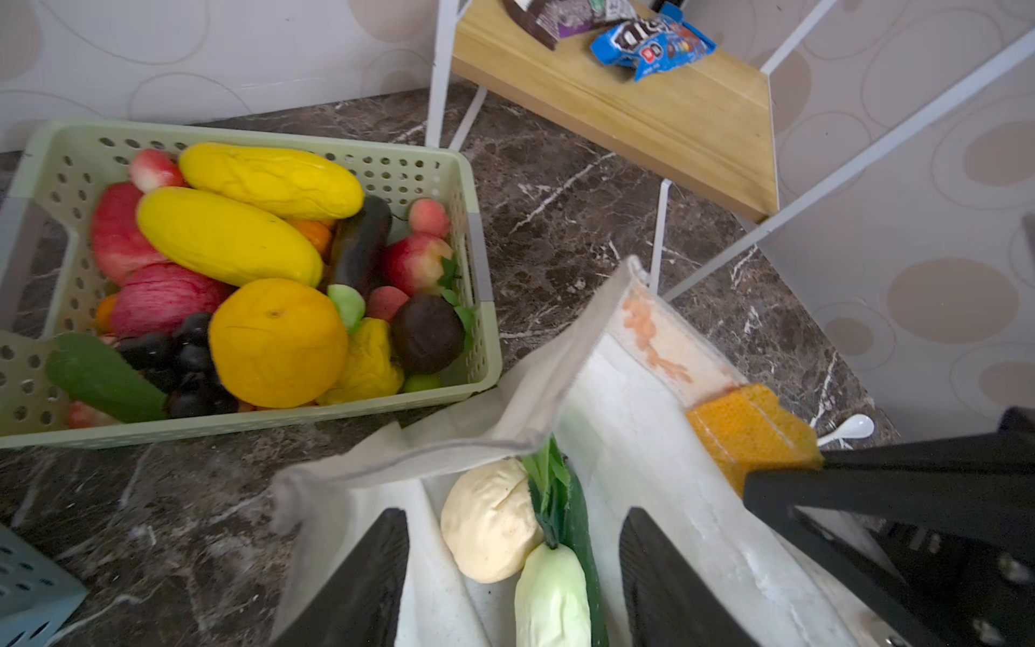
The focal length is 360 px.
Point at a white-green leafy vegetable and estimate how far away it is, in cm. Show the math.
Position in the image: (551, 605)
Opposite edges: (515, 595), (586, 595)
Apparent size = 586 - 515 = 71 px
True size ~ 4.6 cm
Distance from the camera = focal length * true size / apparent size = 360 * 4.6 / 71 = 23.3 cm
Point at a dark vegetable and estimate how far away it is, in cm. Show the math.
Position in the image: (429, 333)
Opposite edges: (409, 299), (444, 368)
Apparent size = sqrt((444 - 409)**2 + (368 - 299)**2) = 77 px
True size ~ 5.6 cm
Distance from the camera = focal length * true size / apparent size = 360 * 5.6 / 77 = 26.2 cm
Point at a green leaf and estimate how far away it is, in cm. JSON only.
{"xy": [88, 369], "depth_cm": 20.2}
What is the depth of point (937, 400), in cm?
48.1
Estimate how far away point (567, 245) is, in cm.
43.6
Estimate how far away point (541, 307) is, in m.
0.394
